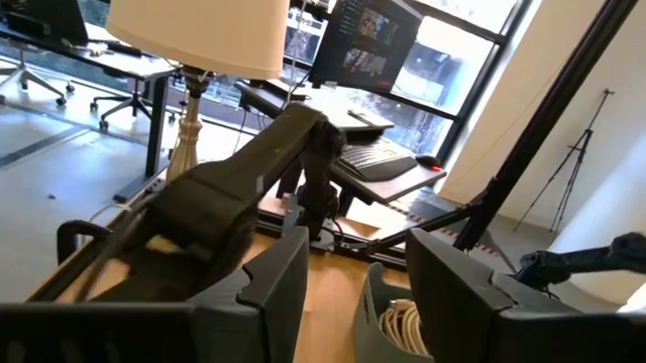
- point <429, 266> to point <576, 318> straight line (m): 0.04
- farther from viewpoint point <531, 222> vs point <117, 28>: point <531, 222>
- shallower of point <576, 318> and point <620, 127>: point <576, 318>
- closer to viewer point <377, 118> vs point <429, 266>: point <429, 266>
